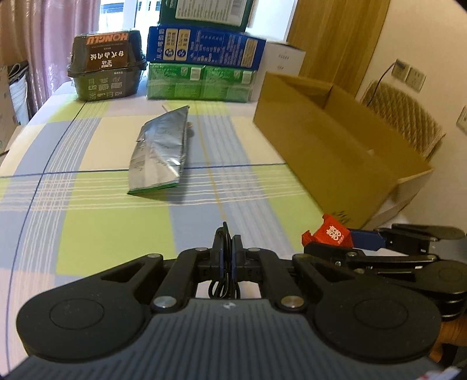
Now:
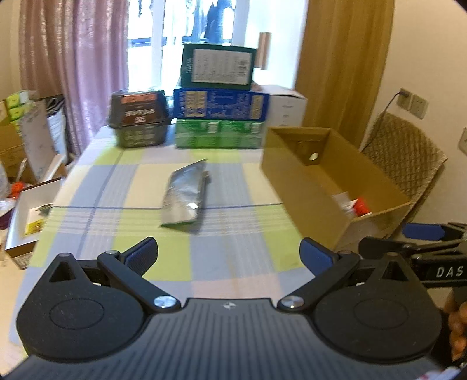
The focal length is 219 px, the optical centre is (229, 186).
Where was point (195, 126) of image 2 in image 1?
[174, 71]
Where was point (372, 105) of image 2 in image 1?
[365, 70]
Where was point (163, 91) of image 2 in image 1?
[136, 31]
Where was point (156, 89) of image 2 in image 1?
[128, 30]
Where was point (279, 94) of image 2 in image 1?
[275, 42]
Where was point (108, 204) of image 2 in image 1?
[61, 167]
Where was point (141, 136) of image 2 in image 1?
[107, 85]
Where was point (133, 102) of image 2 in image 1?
[99, 43]
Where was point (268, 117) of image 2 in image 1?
[261, 67]
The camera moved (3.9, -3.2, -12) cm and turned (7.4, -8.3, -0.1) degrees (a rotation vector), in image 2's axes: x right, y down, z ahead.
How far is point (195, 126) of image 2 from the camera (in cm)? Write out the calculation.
In image 1: (174, 71)
Lens distortion: too large to triangulate
Depth by eye ~ 60.9 cm
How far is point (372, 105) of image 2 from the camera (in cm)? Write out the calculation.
In image 1: (365, 70)
Lens distortion: too large to triangulate
Depth by eye ~ 89.0 cm
